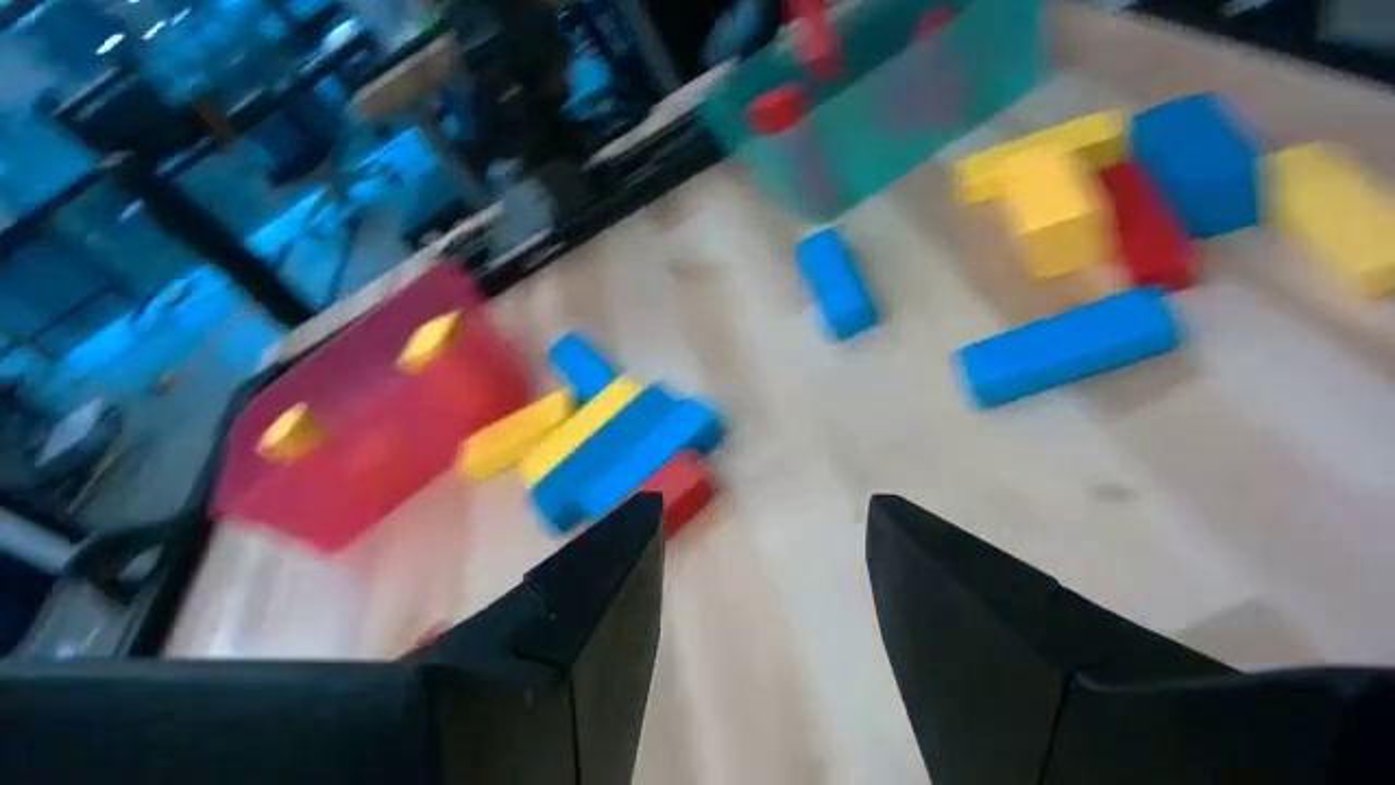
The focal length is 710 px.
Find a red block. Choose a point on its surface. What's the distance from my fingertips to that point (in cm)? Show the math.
Where the fingertips would meet: at (769, 522), depth ≈ 11.0 cm
Red block: at (1156, 243), depth ≈ 27.7 cm
Ahead = object depth - fingertip depth = 27.7 - 11.0 = 16.7 cm
Right of the fingertips ≈ 16.9 cm
Down from the fingertips ≈ -8.1 cm
Total distance = √(ahead² + right² + down²) = √(16.7² + 16.9² + (-8.1)²) = 25.1 cm
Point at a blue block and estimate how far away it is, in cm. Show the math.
Location: (1117, 330)
Edge pixels: (1058, 314), (1080, 378)
Apparent size = √((1080 - 1058)² + (378 - 314)²) = 68 px
Actual size ≈ 2.7 cm
Depth = focal length · actual size / apparent size = 710 · 2.7 / 68 = 28.2 cm
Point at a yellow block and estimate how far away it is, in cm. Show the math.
Location: (613, 400)
Edge pixels: (523, 476), (633, 380)
Apparent size = √((633 - 523)² + (476 - 380)²) = 146 px
Actual size ≈ 7.8 cm
Depth = focal length · actual size / apparent size = 710 · 7.8 / 146 = 37.9 cm
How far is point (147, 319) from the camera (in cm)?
382.8
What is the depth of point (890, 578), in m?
0.094
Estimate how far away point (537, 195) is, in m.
0.604
